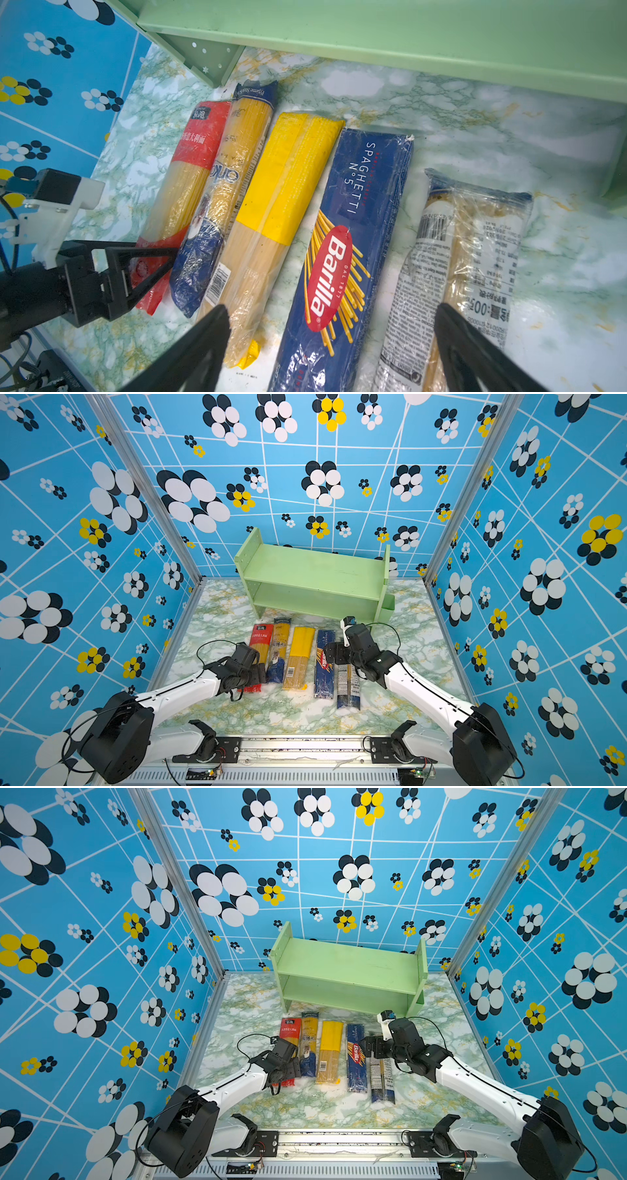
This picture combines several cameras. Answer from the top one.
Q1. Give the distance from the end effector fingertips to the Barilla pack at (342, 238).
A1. 4.0 inches.

